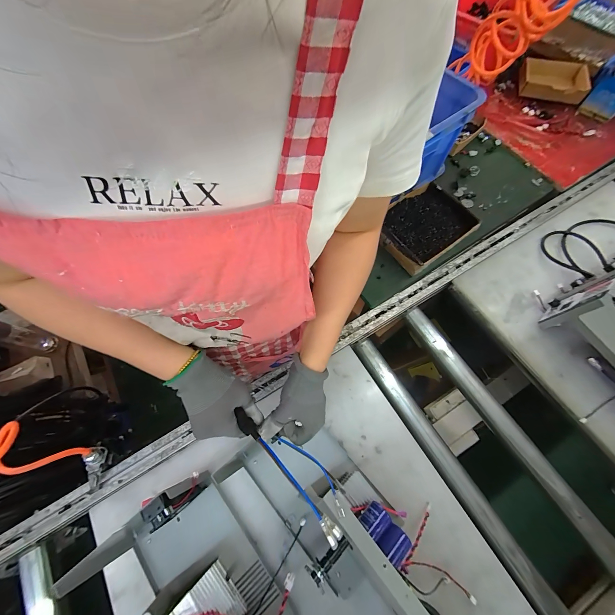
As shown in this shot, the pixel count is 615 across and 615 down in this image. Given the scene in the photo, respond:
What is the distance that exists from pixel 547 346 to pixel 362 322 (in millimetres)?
405

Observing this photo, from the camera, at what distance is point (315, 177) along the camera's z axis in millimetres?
181

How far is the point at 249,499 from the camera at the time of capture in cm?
50.6

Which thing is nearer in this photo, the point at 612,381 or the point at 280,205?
the point at 280,205

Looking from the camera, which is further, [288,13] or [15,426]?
[15,426]

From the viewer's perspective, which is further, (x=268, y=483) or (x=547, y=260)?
(x=547, y=260)

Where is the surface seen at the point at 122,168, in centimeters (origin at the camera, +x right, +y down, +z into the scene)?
(-11.3, -8.5, 16.3)

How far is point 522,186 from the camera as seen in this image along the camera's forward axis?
740mm

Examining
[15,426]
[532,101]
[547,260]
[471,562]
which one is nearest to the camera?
[15,426]

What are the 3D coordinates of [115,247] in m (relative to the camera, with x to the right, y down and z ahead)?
(-0.133, -0.041, 0.186)

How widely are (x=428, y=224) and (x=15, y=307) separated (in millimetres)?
733

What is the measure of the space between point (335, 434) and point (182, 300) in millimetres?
431

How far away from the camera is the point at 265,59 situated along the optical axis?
143mm

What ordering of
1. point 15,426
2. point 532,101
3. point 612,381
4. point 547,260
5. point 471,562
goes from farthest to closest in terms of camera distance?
point 532,101 > point 547,260 > point 612,381 > point 471,562 > point 15,426

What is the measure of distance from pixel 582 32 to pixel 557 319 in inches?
41.57

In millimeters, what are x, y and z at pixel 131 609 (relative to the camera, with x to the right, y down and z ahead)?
(-294, 504, 448)

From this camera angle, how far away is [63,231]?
0.173m

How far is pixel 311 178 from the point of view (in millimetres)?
182

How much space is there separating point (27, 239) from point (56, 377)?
45.28 inches

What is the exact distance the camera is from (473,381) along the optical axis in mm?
577

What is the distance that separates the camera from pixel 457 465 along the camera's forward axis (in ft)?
1.707

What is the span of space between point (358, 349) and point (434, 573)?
1.309 feet

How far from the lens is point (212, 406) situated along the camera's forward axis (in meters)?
0.324
